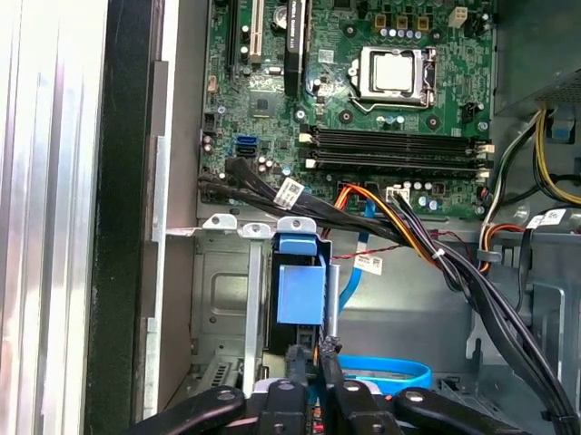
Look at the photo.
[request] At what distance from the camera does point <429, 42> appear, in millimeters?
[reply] 306
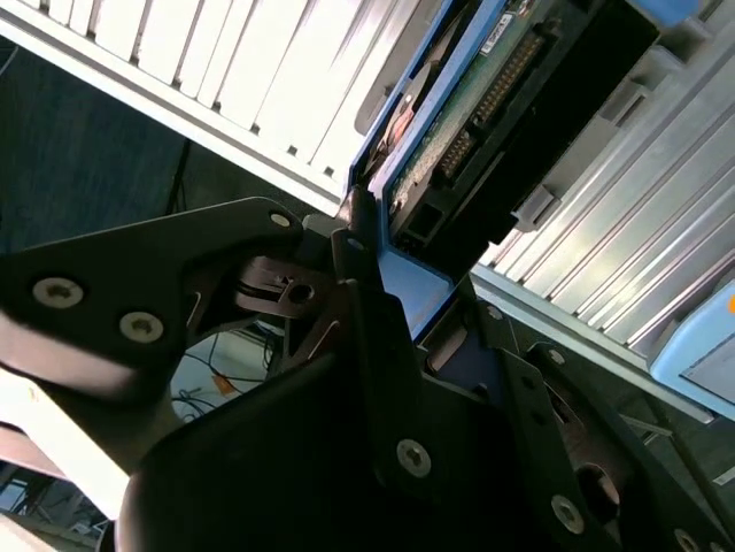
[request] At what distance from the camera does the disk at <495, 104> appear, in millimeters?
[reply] 116
